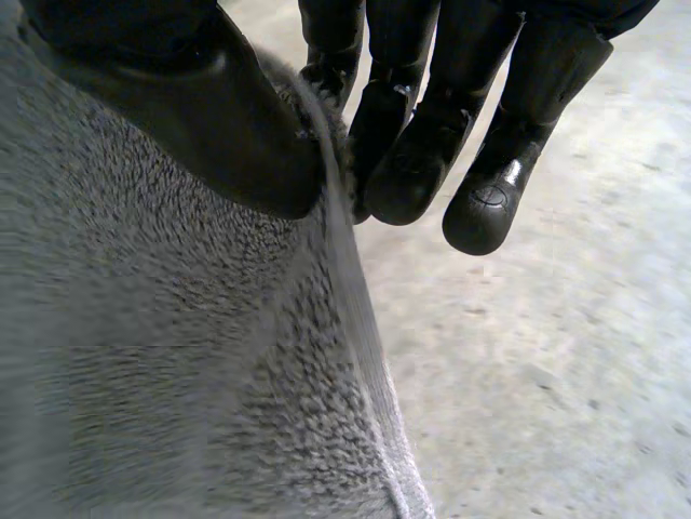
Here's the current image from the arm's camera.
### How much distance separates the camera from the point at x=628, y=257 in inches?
The point at x=628, y=257 appears at a camera distance of 23.7 in.

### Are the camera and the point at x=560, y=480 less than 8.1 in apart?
no

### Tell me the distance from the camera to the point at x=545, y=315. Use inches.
From where the picture was taken, the point at x=545, y=315 is about 22.9 in away.

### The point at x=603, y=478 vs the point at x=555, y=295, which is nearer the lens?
Out of the point at x=603, y=478 and the point at x=555, y=295, closest to the camera is the point at x=603, y=478.

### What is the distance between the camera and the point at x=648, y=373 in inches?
The point at x=648, y=373 lies at roughly 21.6 in from the camera.

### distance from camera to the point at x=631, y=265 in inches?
Relative to the camera, the point at x=631, y=265 sits at a depth of 23.6 in.

